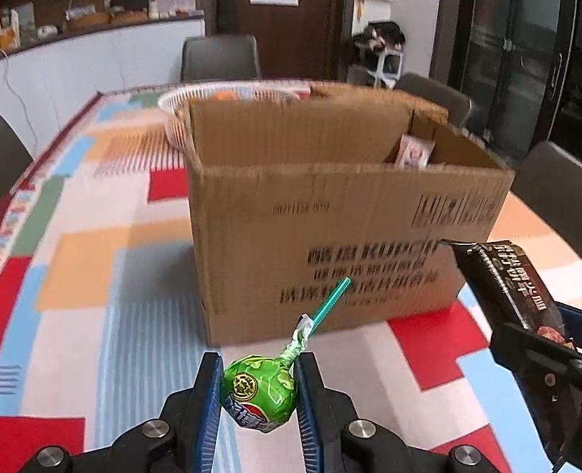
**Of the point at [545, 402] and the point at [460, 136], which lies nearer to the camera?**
The point at [545, 402]

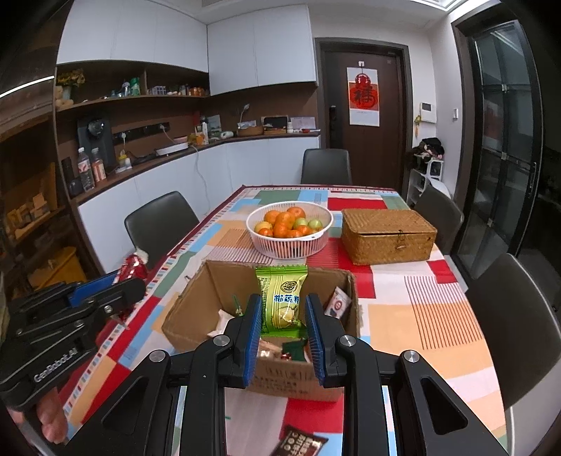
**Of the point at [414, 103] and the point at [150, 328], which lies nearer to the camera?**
The point at [150, 328]

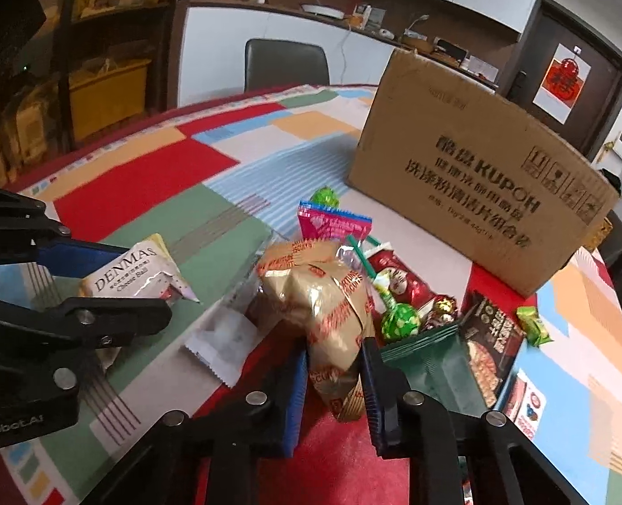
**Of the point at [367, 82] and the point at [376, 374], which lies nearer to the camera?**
The point at [376, 374]

